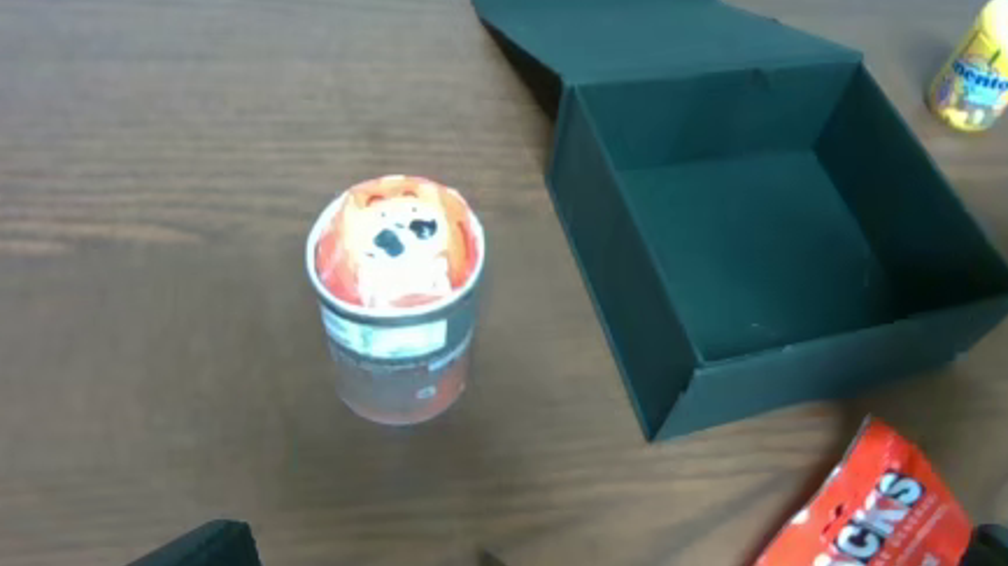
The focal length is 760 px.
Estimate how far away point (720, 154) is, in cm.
50.1
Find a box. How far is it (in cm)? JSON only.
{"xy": [799, 276], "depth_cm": 46.4}
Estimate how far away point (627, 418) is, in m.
0.391
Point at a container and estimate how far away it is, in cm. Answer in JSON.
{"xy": [396, 245], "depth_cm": 30.8}
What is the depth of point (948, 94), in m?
0.571
